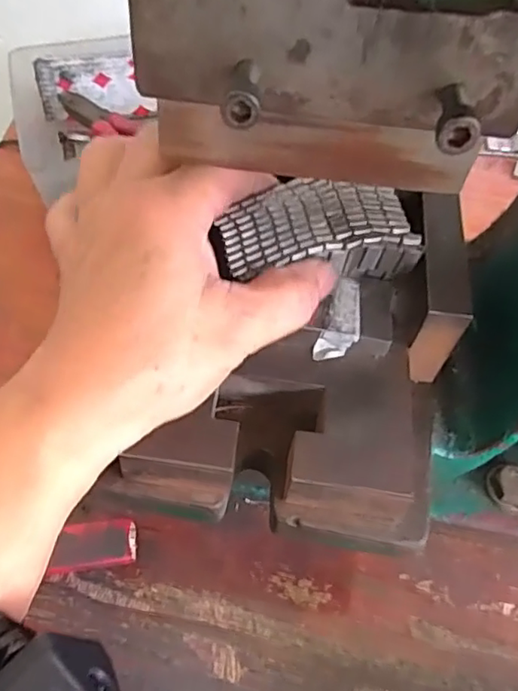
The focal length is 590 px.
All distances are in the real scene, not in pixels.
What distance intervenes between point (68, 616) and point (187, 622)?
5.5cm

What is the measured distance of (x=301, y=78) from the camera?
6.43 inches

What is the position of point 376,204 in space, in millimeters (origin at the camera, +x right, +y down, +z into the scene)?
(44, -52, 238)

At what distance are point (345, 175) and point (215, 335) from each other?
0.227ft

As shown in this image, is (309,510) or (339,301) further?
(339,301)

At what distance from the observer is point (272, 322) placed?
201mm

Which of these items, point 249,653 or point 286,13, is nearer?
point 286,13

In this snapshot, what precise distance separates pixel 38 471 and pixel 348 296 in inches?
5.24

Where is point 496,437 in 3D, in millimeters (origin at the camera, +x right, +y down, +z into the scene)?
(92, 37, 235)

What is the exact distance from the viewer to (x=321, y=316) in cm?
22.7

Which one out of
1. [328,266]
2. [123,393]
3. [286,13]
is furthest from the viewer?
[328,266]

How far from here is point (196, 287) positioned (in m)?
0.186

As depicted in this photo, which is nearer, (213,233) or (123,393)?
(123,393)

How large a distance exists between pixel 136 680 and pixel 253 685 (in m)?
0.052

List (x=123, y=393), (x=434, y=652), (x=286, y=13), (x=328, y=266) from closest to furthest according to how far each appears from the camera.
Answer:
(x=286, y=13) → (x=123, y=393) → (x=328, y=266) → (x=434, y=652)

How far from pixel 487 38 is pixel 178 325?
104mm

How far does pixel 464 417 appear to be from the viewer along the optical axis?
0.815 feet

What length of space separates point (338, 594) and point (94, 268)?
0.622ft

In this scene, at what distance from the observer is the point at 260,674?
0.246 meters

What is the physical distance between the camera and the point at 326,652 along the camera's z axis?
255mm

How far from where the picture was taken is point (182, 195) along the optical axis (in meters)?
0.191

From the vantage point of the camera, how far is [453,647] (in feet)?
0.858

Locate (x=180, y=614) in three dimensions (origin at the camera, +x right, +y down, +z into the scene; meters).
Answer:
(-0.037, 0.126, 0.258)
